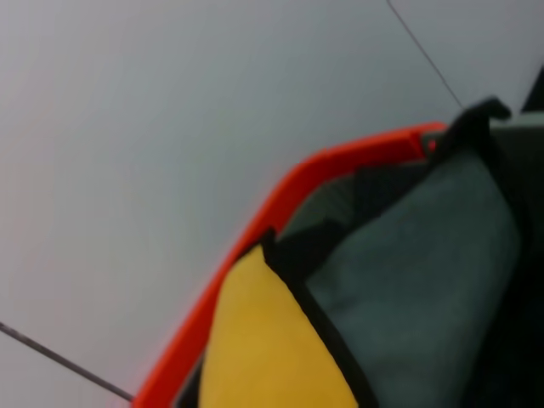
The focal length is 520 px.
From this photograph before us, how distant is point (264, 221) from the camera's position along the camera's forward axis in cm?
41.5

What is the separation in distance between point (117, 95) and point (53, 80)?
4.1cm

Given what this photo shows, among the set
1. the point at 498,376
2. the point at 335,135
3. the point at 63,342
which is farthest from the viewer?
the point at 335,135

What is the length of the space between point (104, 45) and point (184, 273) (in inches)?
6.51

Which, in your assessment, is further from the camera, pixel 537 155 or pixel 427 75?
pixel 427 75

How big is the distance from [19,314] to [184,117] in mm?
169

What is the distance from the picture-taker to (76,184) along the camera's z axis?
34.0 centimetres

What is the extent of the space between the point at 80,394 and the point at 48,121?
17.1 cm

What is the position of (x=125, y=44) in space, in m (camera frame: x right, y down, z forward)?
(-0.095, -0.109, 0.351)

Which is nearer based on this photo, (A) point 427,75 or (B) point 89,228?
(B) point 89,228

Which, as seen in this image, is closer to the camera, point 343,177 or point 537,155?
point 537,155

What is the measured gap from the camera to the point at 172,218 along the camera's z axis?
0.378 m

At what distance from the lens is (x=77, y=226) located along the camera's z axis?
33.6 centimetres

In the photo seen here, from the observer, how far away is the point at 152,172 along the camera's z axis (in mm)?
369

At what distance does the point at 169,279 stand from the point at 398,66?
281mm

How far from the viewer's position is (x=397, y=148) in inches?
14.10

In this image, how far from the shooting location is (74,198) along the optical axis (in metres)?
0.338

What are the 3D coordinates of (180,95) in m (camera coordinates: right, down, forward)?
(-0.062, -0.080, 0.374)

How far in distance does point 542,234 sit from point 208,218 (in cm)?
22.8

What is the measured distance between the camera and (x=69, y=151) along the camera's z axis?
338 millimetres

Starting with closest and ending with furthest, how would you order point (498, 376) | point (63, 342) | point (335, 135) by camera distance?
1. point (498, 376)
2. point (63, 342)
3. point (335, 135)

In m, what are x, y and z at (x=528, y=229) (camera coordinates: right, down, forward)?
(0.125, 0.011, 0.250)

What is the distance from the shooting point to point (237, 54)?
0.392 meters
